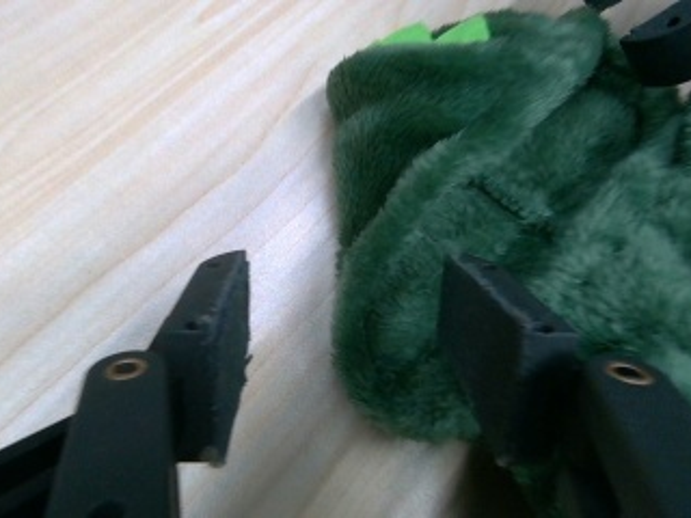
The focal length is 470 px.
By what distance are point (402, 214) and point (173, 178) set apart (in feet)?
0.248

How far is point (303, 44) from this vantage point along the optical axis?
0.176 metres

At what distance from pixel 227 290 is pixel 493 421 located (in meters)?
0.051

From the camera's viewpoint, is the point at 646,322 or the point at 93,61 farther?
the point at 93,61

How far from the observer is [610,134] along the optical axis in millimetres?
148

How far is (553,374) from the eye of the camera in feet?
0.236

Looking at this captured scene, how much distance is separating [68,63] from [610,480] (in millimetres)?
192

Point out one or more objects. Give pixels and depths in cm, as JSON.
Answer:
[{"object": "green plush garment", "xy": [547, 216], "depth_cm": 13.7}]

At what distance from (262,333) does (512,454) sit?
72 millimetres

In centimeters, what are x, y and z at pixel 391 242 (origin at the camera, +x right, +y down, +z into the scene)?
(1.1, -0.4, 11.5)

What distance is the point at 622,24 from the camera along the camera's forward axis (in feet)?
0.660

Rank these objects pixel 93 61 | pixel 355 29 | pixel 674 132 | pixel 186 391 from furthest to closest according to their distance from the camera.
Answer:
pixel 355 29 → pixel 93 61 → pixel 674 132 → pixel 186 391

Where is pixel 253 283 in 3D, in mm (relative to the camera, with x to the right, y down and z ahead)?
(-27, 7, 133)

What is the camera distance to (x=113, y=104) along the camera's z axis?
6.06 inches

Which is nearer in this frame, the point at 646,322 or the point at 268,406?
the point at 646,322

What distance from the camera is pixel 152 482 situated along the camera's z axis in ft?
0.154

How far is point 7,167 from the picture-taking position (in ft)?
0.456

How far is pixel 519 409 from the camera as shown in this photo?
0.073m
